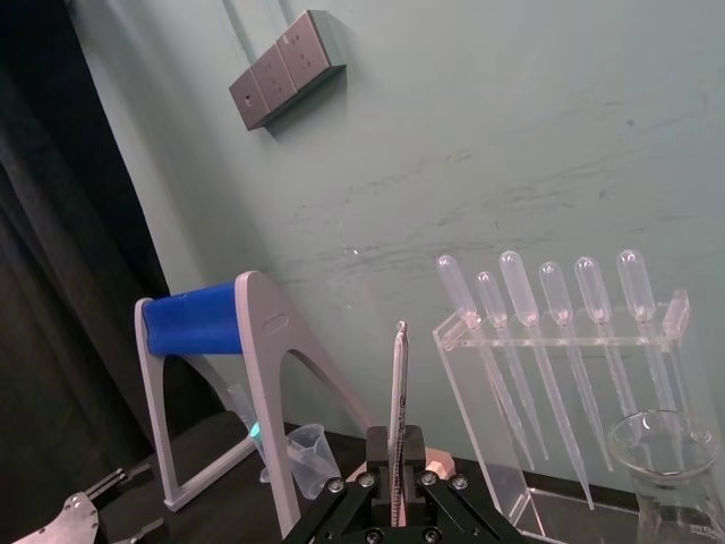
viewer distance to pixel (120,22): 1.053 m.
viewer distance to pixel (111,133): 1.163 m.
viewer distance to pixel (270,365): 0.396 m.
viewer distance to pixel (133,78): 1.117 m.
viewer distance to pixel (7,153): 0.835 m.
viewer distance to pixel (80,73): 1.130 m.
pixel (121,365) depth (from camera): 0.908 m.
